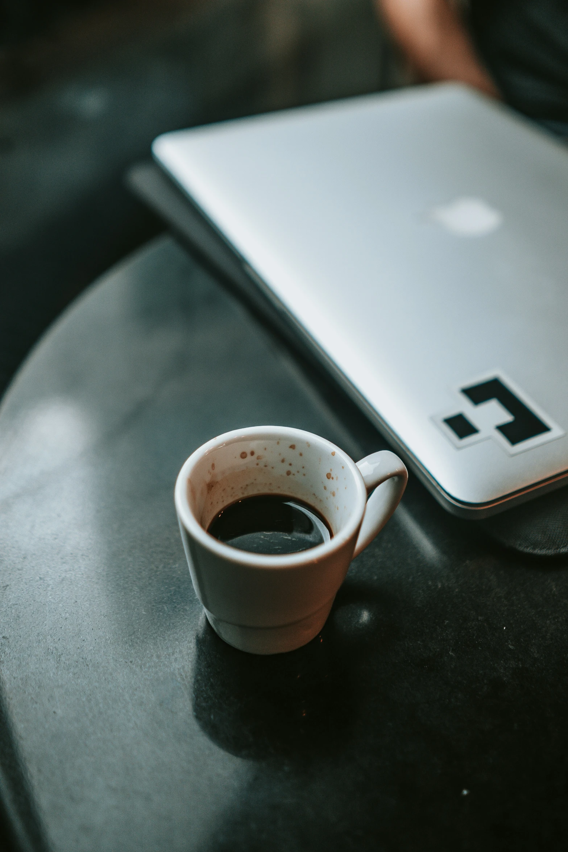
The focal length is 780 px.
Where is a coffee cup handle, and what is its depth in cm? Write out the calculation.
Position in the image: (382, 494)
Opposite edges: (357, 556), (389, 451)
Apparent size = sqrt((389 - 357)**2 + (556 - 451)**2) = 110 px
Actual size ~ 4.6 cm
Distance from the camera = focal length * actual size / apparent size = 780 * 4.6 / 110 = 32.6 cm
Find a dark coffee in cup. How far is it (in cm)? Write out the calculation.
Position in the image: (270, 525)
Opposite edges: (210, 523), (329, 527)
Apparent size = sqrt((329 - 210)**2 + (527 - 523)**2) = 119 px
Actual size ~ 5.1 cm
Distance from the camera = focal length * actual size / apparent size = 780 * 5.1 / 119 = 33.4 cm
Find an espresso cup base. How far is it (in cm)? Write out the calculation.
Position in the image: (272, 634)
Opposite edges: (220, 637), (323, 625)
Apparent size = sqrt((323 - 220)**2 + (637 - 625)**2) = 104 px
Actual size ~ 4.2 cm
Distance from the camera = focal length * actual size / apparent size = 780 * 4.2 / 104 = 31.5 cm
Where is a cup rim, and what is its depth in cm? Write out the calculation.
Position in the image: (266, 557)
Opposite edges: (174, 491), (363, 513)
Apparent size = sqrt((363 - 174)**2 + (513 - 491)**2) = 190 px
Actual size ~ 7.0 cm
Distance from the camera = focal length * actual size / apparent size = 780 * 7.0 / 190 = 28.7 cm
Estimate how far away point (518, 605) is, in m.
0.358
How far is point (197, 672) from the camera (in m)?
0.327
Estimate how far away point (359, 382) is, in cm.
39.5
